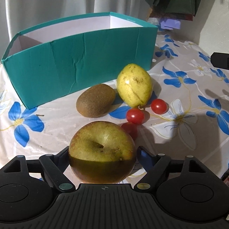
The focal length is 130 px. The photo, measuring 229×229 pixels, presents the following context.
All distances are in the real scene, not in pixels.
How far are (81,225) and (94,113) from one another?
156 millimetres

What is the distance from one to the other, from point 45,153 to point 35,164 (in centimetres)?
9.4

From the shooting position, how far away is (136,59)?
248 mm

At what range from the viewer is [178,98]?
243 mm

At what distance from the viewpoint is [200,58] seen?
394 mm

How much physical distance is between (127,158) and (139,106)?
109 millimetres

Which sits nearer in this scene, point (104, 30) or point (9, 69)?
point (9, 69)

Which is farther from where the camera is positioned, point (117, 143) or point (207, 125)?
point (207, 125)

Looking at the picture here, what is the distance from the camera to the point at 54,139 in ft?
0.572

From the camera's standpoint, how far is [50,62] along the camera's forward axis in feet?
0.544

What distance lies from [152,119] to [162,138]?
0.115ft

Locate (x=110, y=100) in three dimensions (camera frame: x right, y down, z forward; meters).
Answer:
(-0.006, -0.020, 0.197)

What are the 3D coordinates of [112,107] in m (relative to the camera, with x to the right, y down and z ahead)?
(-0.004, -0.012, 0.214)

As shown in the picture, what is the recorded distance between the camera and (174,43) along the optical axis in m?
0.461

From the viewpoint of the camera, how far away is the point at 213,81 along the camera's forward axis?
0.308m

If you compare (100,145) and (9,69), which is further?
(9,69)

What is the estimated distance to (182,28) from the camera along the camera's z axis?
50.3 cm
